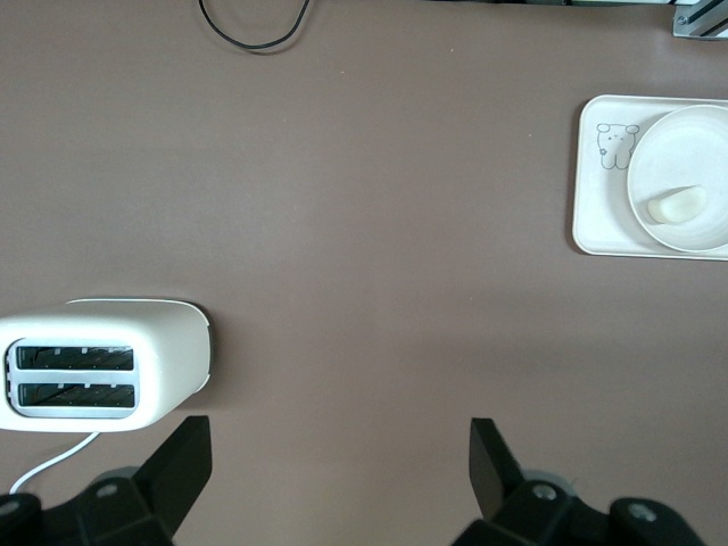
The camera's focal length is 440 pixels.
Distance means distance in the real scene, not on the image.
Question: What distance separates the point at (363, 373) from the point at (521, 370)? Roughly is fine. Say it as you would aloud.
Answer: Twenty-three centimetres.

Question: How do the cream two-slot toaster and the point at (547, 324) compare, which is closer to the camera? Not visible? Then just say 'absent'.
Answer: The cream two-slot toaster.

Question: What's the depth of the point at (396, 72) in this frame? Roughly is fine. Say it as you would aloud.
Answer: Sixty-one centimetres.

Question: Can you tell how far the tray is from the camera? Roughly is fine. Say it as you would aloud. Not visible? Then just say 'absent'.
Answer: Sixty-two centimetres.

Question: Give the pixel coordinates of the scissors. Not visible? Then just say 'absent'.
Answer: absent

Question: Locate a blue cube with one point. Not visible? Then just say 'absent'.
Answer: absent

